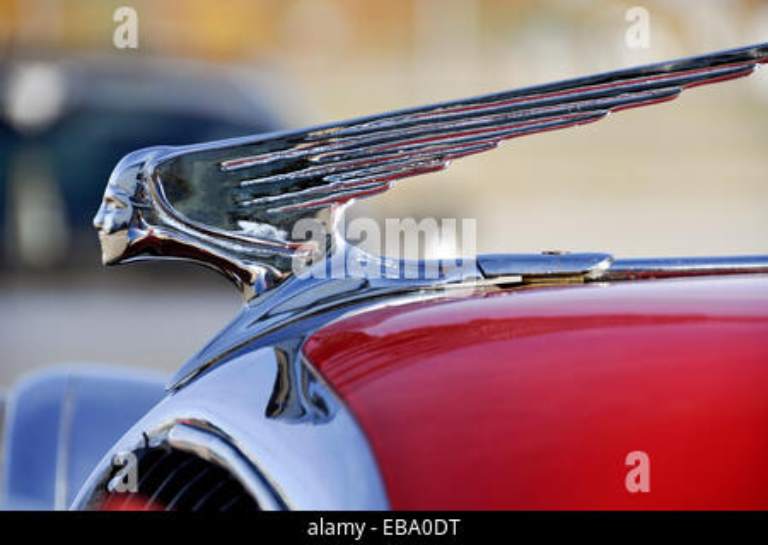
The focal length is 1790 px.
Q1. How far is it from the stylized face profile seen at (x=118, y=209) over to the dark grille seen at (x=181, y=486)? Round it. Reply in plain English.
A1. 14 cm

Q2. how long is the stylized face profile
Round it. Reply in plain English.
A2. My estimate is 5 cm.

